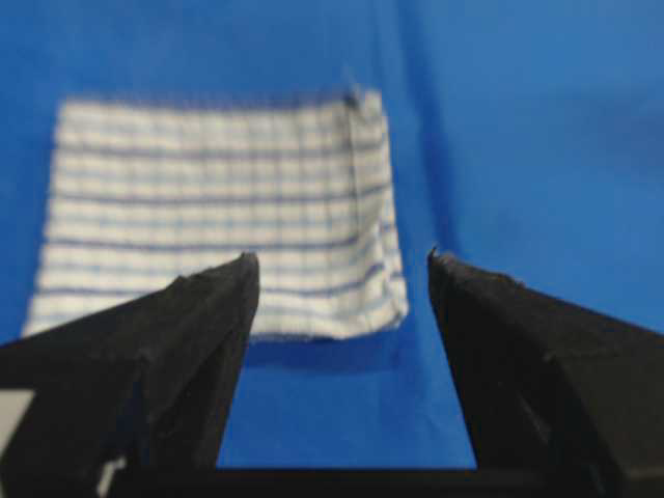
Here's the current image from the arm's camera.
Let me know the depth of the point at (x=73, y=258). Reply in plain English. It's roughly 343 mm from the lens.
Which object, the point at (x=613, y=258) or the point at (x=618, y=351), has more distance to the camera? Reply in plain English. The point at (x=613, y=258), by depth.
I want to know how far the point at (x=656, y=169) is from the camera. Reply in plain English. I'd say 365 mm.
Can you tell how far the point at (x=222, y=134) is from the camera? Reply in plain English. About 375 mm.
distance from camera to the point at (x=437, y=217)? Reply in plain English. Approximately 352 mm.
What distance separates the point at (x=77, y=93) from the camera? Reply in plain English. It's about 390 mm away.
